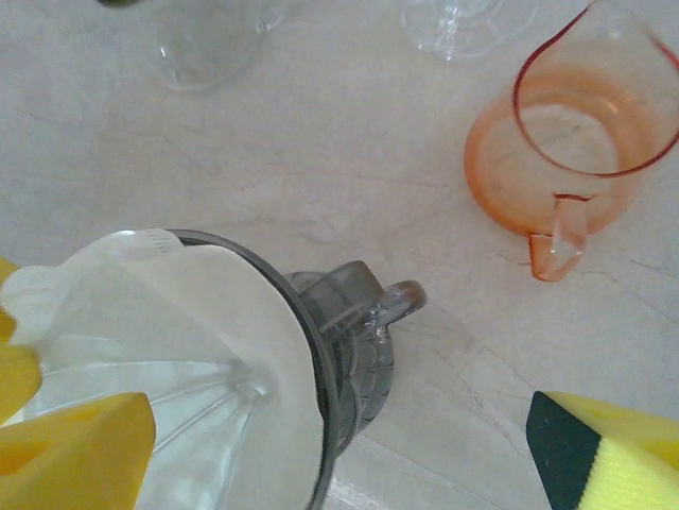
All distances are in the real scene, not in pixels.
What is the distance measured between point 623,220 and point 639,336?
71 mm

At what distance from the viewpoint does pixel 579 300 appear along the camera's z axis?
10.06 inches

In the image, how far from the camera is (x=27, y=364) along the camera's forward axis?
120 mm

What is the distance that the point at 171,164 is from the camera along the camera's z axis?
0.330 metres

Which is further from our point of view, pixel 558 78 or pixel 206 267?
pixel 558 78

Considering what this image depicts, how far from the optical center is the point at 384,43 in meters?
0.309

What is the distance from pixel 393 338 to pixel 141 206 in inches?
8.66

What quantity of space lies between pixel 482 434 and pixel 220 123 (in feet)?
0.947

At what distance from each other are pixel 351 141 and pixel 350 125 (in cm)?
1.2

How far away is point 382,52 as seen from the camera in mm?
308

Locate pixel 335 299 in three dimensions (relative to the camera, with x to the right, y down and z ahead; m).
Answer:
(0.000, 0.013, 0.123)

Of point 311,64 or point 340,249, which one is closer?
point 340,249

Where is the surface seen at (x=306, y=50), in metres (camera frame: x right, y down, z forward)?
(-0.022, -0.159, 0.321)

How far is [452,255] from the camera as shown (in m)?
0.275

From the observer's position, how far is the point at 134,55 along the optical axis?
354 millimetres

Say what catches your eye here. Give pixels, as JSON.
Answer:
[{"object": "dripper", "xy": [350, 319]}]

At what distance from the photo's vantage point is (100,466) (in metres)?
0.074
